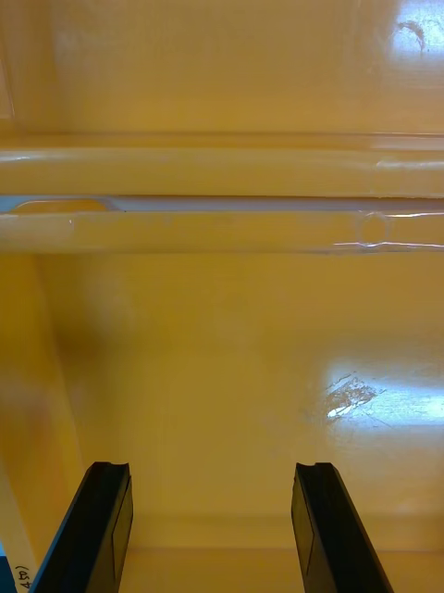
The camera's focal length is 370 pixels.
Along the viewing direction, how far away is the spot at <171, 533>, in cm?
About 28.8 cm.
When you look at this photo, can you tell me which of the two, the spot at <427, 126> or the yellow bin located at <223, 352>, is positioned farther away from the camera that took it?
The yellow bin located at <223, 352> is further away.
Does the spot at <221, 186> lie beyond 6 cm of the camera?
yes
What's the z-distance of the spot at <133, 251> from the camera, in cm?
It's about 12.7 cm away.
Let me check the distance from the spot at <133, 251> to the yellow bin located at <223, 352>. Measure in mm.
They're about 112 mm apart.
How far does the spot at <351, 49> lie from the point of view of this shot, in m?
About 0.159 m from the camera.
